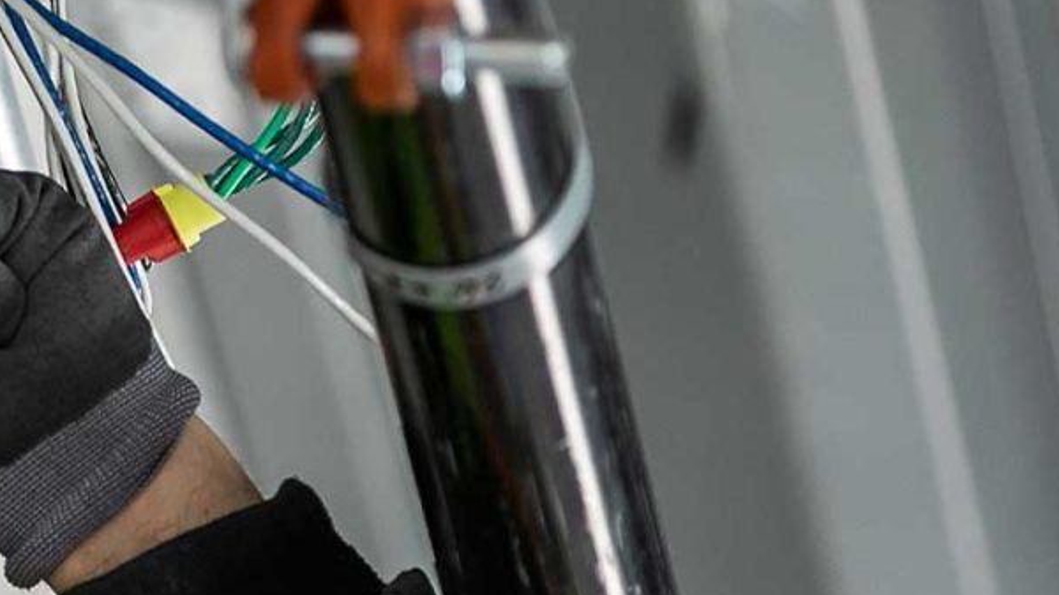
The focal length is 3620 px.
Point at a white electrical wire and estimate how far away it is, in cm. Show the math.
Location: (217, 198)
Opposite edges: (71, 62), (376, 338)
Apparent size = √((376 − 71)² + (338 − 62)²) = 411 px
Real size ≈ 12.2 cm
Distance from the camera = focal length × real size / apparent size = 3620 × 12.2 / 411 = 107.5 cm
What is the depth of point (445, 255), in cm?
90.7
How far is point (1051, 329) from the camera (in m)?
1.494
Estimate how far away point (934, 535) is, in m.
1.557
